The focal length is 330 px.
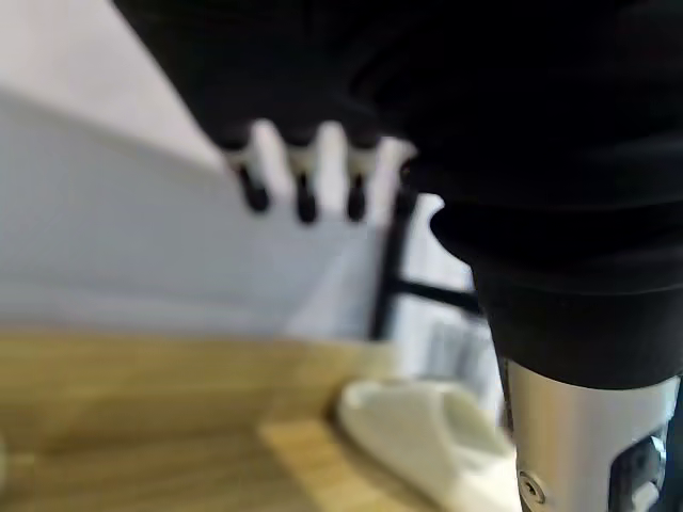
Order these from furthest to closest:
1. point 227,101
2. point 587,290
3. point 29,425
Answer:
point 29,425 > point 227,101 > point 587,290

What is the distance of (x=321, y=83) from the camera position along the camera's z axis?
0.081m

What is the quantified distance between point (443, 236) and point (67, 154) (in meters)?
0.265

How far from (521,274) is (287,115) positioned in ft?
0.247

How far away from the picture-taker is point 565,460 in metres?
0.099

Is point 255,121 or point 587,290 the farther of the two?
point 255,121

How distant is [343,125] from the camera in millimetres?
111

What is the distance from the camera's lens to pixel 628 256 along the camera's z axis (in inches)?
2.39

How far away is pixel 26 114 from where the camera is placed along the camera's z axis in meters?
0.205

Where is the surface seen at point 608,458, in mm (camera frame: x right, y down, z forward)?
(73, 51, 94)

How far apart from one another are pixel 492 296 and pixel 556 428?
46 mm

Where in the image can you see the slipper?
(427, 437)

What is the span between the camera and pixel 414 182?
2.93 inches

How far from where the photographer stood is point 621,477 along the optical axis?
0.309 feet

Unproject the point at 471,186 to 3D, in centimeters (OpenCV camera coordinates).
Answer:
(2.4, -1.7, 6.5)

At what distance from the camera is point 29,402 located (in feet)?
0.678

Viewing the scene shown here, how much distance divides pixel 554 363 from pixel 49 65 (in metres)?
0.313

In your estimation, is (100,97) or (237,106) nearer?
(237,106)
